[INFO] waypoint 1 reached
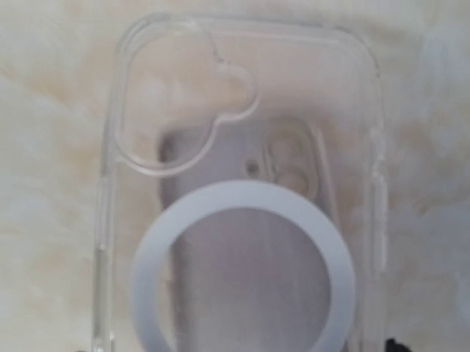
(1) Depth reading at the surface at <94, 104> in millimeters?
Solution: 176
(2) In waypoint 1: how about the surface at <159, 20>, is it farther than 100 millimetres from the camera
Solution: yes
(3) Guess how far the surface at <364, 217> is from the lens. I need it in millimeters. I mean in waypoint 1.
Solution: 165
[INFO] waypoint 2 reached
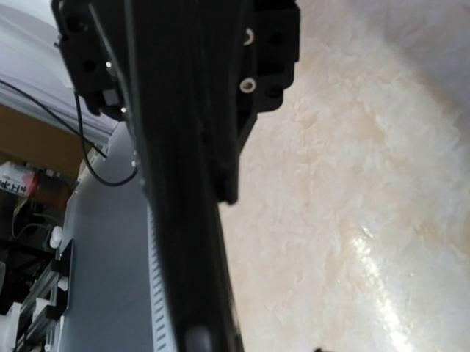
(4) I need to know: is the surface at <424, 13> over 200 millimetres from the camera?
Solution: yes
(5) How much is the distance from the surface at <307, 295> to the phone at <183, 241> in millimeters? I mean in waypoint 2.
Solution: 215
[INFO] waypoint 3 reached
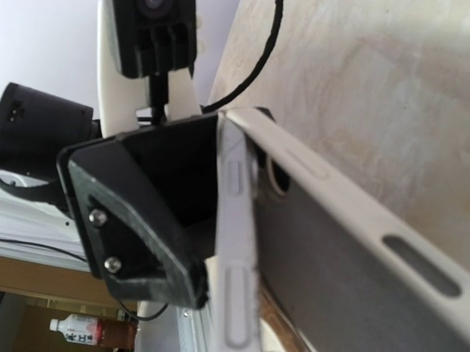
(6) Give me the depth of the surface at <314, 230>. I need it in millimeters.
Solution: 89
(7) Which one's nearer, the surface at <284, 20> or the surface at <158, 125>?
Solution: surface at <158, 125>
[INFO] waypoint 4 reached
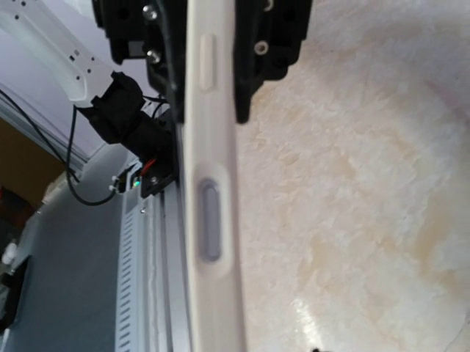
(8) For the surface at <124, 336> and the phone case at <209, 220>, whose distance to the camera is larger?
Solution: surface at <124, 336>
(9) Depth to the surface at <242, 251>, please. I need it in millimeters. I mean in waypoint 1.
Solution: 152
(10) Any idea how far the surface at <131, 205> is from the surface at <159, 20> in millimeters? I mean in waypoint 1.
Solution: 99
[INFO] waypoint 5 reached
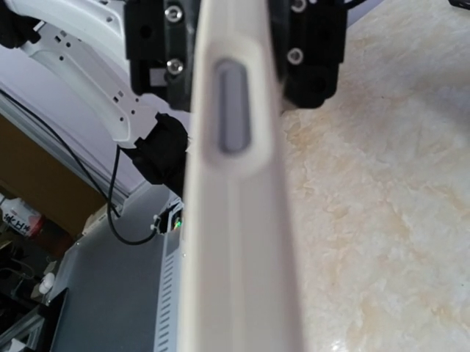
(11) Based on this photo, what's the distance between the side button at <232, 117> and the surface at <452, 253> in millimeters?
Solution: 278
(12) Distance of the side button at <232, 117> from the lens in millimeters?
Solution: 44
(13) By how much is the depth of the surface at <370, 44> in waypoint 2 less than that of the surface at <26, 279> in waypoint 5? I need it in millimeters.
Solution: 2649
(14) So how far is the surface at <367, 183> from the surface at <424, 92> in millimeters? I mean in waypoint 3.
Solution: 57
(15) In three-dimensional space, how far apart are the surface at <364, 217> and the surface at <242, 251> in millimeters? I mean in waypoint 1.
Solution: 59
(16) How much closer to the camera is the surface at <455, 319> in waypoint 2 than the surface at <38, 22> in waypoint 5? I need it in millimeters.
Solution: 204
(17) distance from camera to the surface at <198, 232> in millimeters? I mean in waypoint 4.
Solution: 81
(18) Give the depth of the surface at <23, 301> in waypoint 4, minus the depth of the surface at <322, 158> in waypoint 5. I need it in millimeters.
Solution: 186
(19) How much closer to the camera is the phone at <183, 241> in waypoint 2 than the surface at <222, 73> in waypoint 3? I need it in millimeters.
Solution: 516
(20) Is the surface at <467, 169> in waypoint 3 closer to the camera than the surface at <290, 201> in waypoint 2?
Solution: yes
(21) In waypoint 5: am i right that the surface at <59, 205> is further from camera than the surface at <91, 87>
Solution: yes
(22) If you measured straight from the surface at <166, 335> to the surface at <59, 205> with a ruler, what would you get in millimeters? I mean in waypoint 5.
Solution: 1274
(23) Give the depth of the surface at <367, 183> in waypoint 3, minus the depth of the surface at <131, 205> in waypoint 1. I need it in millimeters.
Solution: 31
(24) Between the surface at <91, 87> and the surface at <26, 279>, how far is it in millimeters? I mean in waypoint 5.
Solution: 3148
